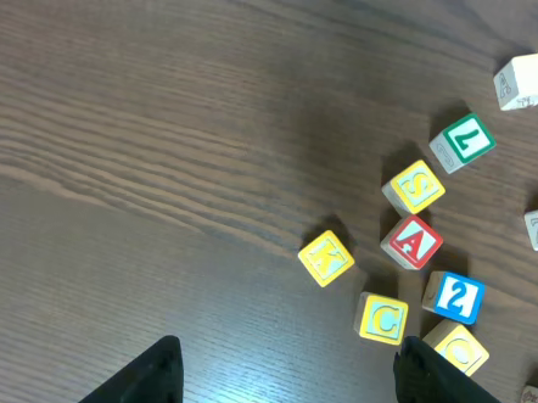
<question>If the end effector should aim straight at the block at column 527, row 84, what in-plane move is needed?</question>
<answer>Move 7.1 in right and 1.3 in up.</answer>
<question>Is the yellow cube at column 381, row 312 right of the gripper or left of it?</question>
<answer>Right, no doubt.</answer>
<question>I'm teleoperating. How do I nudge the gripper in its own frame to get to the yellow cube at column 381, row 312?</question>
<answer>Move the gripper 2.7 in right, 4.2 in down and 5.8 in forward.</answer>
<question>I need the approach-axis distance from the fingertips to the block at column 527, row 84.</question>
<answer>9.2 in from the fingertips.</answer>
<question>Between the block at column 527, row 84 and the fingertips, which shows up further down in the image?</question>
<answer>The fingertips are further down in the image.</answer>
